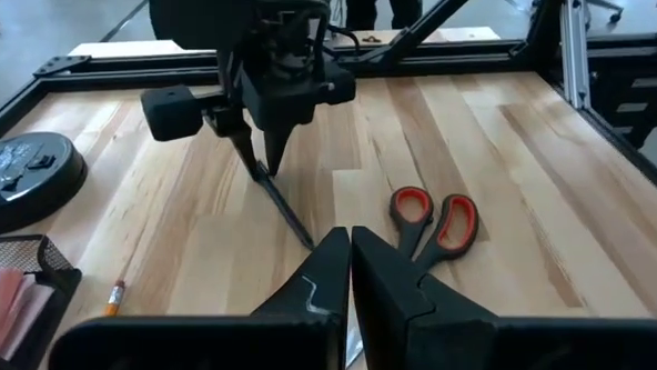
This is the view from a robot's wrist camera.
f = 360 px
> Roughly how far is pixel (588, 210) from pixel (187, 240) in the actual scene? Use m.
About 0.368 metres.
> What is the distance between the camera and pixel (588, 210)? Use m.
About 0.334 metres.
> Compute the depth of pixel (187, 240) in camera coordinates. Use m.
About 0.316 metres.
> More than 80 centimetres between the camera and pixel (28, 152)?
No.
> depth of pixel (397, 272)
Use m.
About 0.075 metres.
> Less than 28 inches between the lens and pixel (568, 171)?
Yes.
